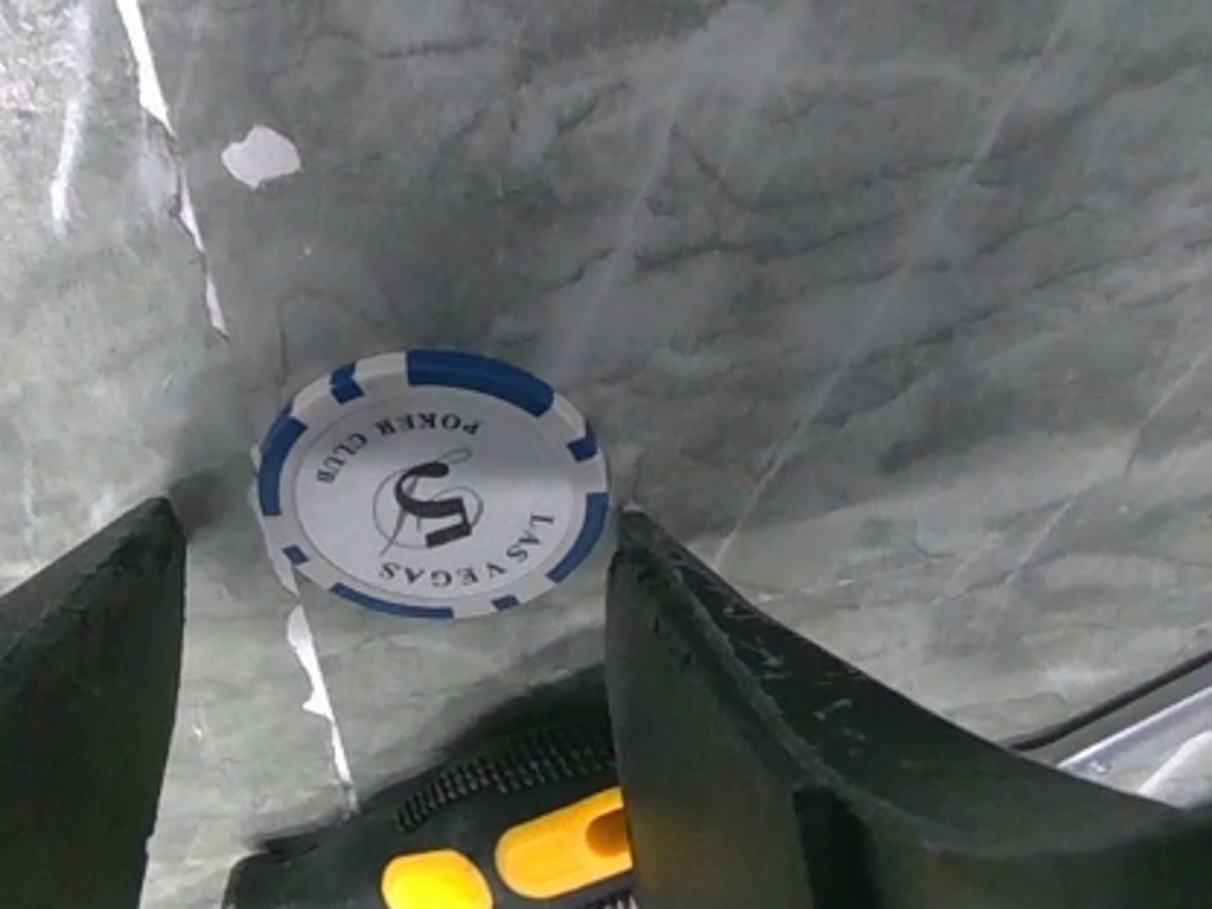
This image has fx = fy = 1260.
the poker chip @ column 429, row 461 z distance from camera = 0.139 meters.
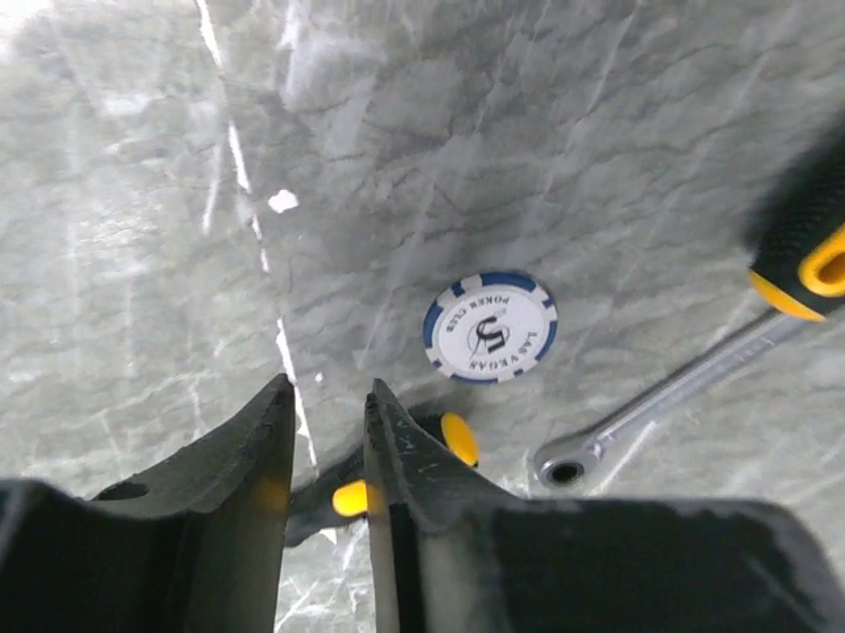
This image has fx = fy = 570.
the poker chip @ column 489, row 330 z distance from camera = 0.171 meters.
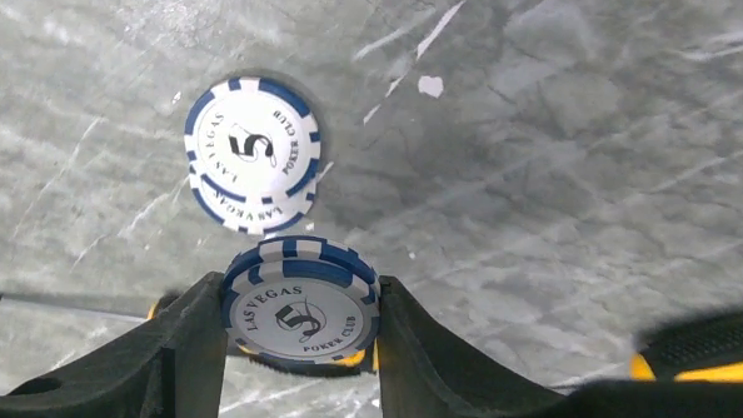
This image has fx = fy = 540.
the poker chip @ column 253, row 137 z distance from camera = 0.158 meters.
